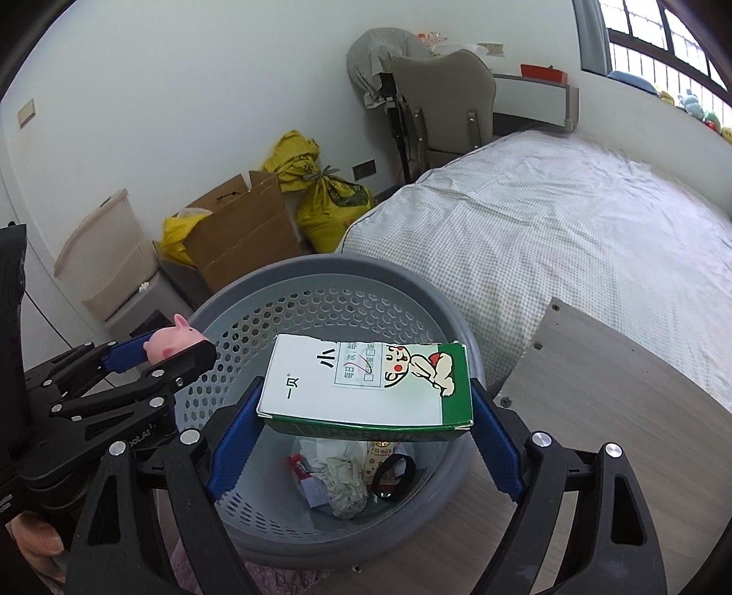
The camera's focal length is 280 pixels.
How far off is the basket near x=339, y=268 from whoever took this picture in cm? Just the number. 27.2
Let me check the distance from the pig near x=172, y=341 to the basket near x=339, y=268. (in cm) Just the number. 17.1
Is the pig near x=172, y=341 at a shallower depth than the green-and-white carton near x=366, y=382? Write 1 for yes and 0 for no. 0
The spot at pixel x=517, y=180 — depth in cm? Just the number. 58.1
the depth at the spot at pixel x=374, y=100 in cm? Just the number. 111.6
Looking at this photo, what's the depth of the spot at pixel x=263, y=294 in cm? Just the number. 28.0
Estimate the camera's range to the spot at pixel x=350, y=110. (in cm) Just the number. 121.5
